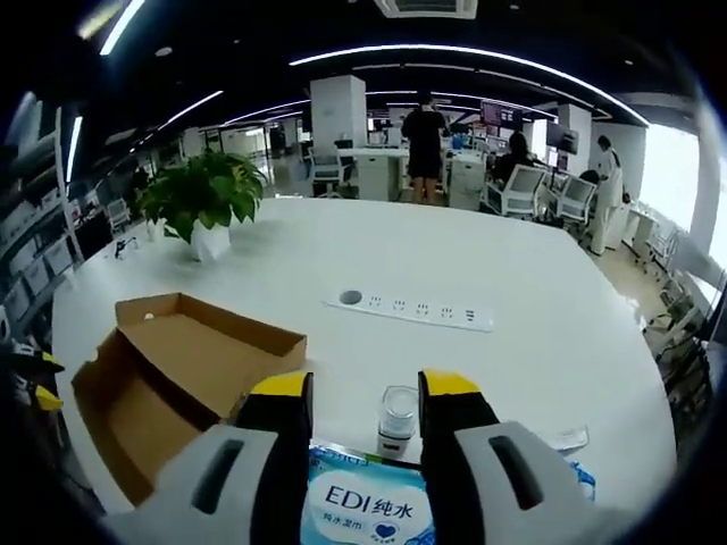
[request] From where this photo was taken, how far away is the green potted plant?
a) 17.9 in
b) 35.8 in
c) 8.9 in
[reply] a
